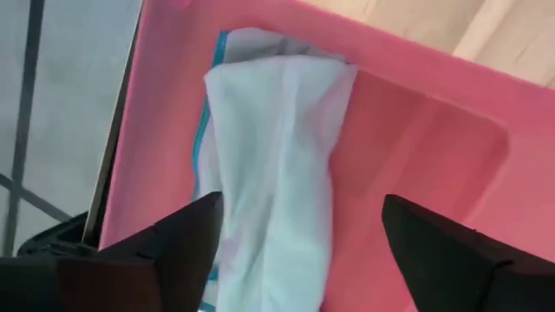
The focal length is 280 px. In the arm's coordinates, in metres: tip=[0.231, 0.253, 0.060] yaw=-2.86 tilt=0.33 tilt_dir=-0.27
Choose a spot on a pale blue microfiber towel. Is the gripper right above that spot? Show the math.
Pale blue microfiber towel: at (277, 165)
Where the gripper would land: (322, 178)
Error right in the image ≈ -0.022 m
Error up in the image ≈ 0.009 m
Image right, in the arm's axes = (cos(yaw), sin(yaw)) = (cos(-2.86), sin(-2.86)) = (-0.961, -0.278)
Image up, in the arm's axes = (-sin(yaw), cos(yaw)) = (0.278, -0.961)
Move = error right × image right + error up × image up = -0.022 × (-0.961, -0.278) + 0.009 × (0.278, -0.961) = (0.024, -0.003) m
Goal = tip + move = (0.231, 0.253) + (0.024, -0.003) = (0.255, 0.250) m
Length of the move = √(0.024² + (-0.003)²) = 0.024 m
Lined up (within 0.02 m)? 0.024 ≥ 0.02, so no
